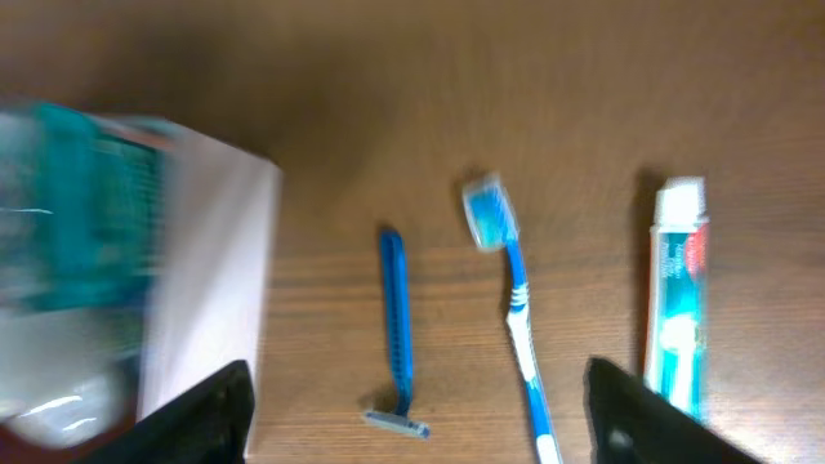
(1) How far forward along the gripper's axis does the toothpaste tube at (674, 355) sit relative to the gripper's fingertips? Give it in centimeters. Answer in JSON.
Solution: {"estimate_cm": 9}
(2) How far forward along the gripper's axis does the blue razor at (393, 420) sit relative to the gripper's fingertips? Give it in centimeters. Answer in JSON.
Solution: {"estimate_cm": 10}
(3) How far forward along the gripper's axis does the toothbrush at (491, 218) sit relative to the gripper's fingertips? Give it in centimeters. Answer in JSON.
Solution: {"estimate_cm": 14}
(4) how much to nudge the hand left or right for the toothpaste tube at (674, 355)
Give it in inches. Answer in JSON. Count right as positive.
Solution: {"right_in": 5}
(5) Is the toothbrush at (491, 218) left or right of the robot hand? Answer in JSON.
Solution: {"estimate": "right"}
